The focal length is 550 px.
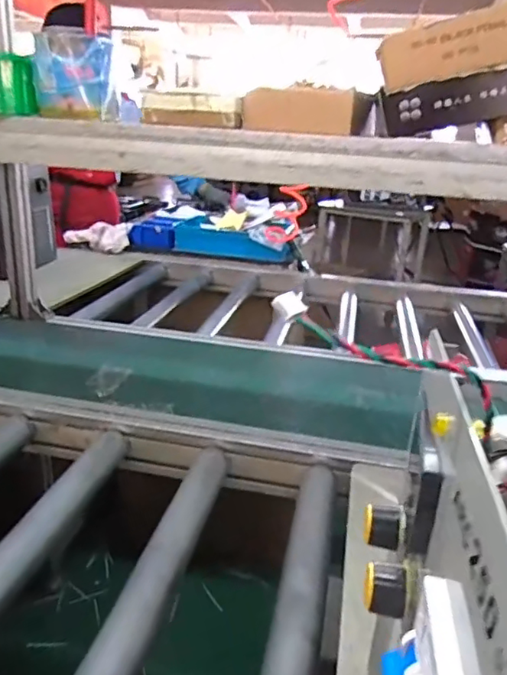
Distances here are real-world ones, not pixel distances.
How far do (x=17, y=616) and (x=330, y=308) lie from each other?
3.896 feet

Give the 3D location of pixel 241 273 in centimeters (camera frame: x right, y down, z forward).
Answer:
(-4.0, -20.8, 179.3)

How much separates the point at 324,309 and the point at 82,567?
1.022m

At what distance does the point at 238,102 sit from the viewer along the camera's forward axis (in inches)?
27.22

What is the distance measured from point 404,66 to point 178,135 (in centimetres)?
27.6

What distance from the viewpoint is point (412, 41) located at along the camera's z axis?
608 mm

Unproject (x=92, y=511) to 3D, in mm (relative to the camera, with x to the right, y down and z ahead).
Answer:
(-449, 488, 1542)

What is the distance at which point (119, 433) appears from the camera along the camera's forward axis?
78.9 centimetres

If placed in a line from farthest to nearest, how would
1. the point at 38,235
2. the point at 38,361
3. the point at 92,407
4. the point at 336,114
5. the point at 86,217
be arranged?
1. the point at 86,217
2. the point at 38,235
3. the point at 38,361
4. the point at 92,407
5. the point at 336,114

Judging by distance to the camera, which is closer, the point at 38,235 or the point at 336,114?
the point at 336,114

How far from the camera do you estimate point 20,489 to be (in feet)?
3.996

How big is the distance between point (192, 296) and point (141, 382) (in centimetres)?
71.7

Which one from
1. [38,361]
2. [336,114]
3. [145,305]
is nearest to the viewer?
[336,114]

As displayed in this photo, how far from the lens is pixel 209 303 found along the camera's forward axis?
1.684m

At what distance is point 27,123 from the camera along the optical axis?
0.725 meters

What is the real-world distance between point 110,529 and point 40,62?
1.241m

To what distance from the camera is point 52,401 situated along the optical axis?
82.9 centimetres

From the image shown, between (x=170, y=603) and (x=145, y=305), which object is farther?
(x=145, y=305)

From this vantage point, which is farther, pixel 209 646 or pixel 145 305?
pixel 145 305

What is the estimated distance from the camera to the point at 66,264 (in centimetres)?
170.7

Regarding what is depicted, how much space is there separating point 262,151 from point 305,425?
39.2 cm

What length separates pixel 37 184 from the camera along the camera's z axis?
1.590 m

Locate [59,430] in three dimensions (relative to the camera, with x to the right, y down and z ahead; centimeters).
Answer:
(-29.5, 14.2, 84.0)
